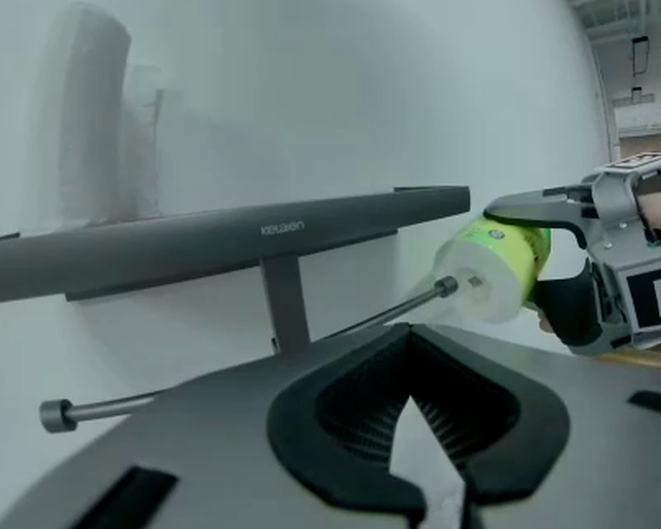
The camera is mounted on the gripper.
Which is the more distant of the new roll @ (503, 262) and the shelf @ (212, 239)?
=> The new roll
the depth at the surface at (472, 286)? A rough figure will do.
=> 199 mm
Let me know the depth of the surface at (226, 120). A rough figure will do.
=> 163 mm
